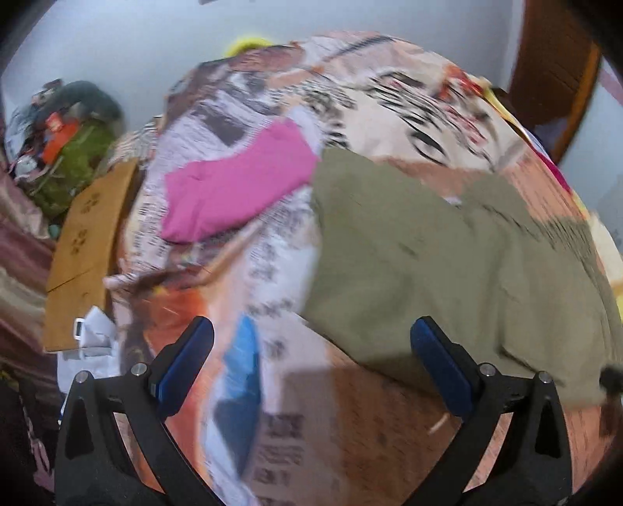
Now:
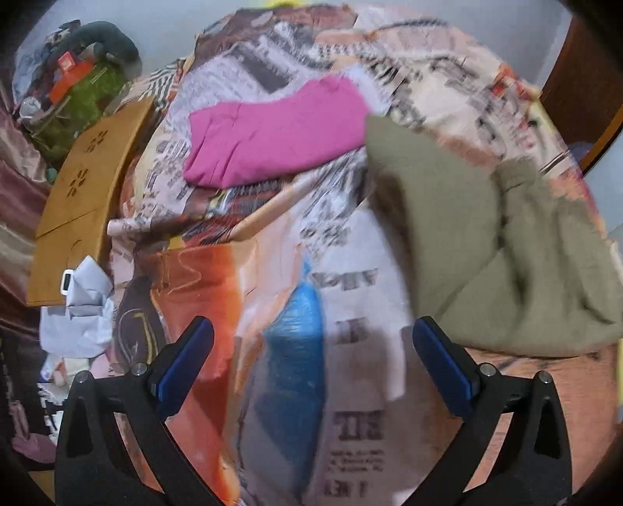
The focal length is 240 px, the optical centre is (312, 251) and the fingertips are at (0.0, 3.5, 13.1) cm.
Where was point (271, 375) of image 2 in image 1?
[226, 387]
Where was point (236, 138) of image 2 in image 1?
[200, 196]
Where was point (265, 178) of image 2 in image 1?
[224, 229]
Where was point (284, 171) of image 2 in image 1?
[238, 221]
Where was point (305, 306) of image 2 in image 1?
[245, 333]
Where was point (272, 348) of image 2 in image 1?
[228, 367]
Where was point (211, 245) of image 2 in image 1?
[184, 290]
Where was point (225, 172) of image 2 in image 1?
[194, 228]
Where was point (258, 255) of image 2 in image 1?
[219, 294]
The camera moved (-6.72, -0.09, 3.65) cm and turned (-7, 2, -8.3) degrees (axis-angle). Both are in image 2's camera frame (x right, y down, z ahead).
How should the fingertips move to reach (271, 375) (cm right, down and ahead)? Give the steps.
In image 1: (226, 387)
Lens distortion: too large to triangulate
Depth: about 14.6 cm
Right of the camera: about -2.8 cm
Down from the camera: about 8.4 cm
From the fingertips = (right, down, depth) - fingertips = (-2.8, 8.4, 14.6) - (0.0, 3.5, 13.1) = (-2.8, 4.9, 1.5) cm
Between the fingers? no
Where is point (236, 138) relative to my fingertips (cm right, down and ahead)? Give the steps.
In image 1: (200, 196)
Lens distortion: too large to triangulate
Depth: about 27.5 cm
Right of the camera: about -9.8 cm
Down from the camera: about -14.6 cm
From the fingertips = (right, down, depth) - fingertips = (-9.8, -14.6, 27.5) - (0.0, 3.5, 13.1) = (-9.8, -18.1, 14.4) cm
Between the fingers? no
